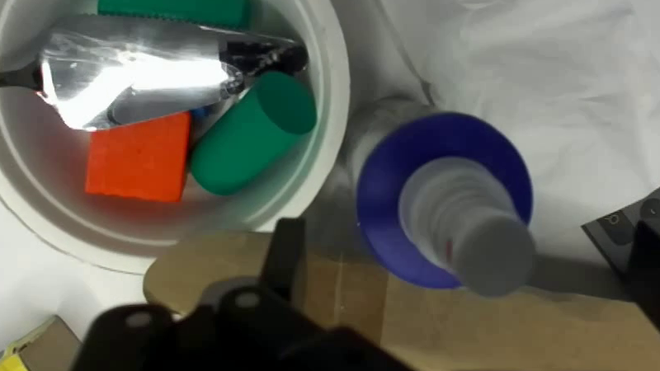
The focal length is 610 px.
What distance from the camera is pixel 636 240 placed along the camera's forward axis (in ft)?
0.504

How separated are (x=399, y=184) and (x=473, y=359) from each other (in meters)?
0.113

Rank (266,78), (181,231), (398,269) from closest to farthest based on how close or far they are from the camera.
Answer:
(398,269), (266,78), (181,231)

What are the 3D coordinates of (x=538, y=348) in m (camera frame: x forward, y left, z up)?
(0.248, -0.086, -0.067)

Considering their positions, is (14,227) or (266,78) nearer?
(266,78)

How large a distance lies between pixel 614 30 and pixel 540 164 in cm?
7.4

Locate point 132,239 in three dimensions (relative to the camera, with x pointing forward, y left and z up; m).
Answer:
(0.262, 0.084, -0.023)

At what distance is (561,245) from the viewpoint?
1.027 ft

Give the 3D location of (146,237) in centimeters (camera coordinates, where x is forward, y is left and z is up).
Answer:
(26.4, 7.9, -2.2)

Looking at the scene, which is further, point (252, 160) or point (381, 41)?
point (381, 41)

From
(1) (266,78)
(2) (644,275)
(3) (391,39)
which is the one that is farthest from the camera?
(3) (391,39)

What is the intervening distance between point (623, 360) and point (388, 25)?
0.602 feet

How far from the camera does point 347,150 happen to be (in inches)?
11.47

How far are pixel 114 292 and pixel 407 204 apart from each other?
0.700ft

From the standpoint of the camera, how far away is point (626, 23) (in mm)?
291

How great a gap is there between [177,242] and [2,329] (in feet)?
0.463

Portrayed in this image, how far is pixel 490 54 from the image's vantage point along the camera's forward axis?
29.3 centimetres

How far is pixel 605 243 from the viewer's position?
309 mm

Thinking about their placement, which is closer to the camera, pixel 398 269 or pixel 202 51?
pixel 398 269

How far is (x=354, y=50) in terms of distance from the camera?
29.6 cm

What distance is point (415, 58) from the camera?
295 mm

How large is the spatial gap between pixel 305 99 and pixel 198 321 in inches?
5.80

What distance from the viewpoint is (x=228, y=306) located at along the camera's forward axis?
4.49 inches
